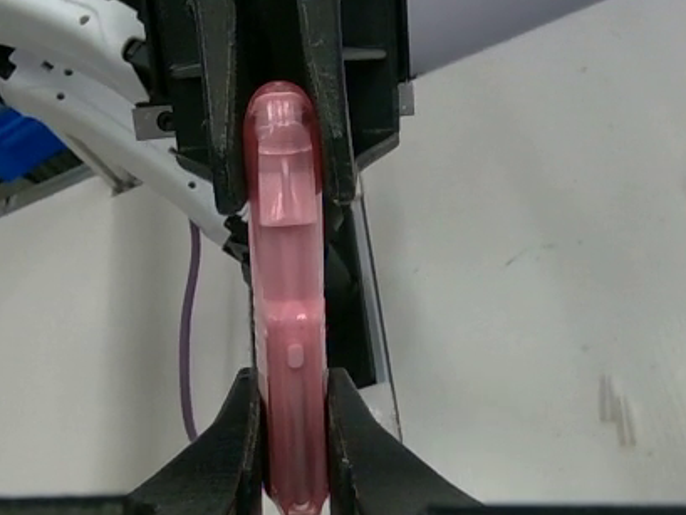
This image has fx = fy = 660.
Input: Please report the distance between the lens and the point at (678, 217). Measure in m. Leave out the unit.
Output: 0.513
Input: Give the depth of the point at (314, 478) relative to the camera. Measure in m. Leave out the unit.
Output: 0.119
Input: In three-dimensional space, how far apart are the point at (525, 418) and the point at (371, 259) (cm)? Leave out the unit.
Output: 20.6
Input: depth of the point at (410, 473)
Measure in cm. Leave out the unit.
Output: 8.4
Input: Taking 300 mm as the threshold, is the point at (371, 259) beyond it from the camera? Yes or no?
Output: yes
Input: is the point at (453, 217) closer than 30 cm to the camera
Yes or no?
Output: no
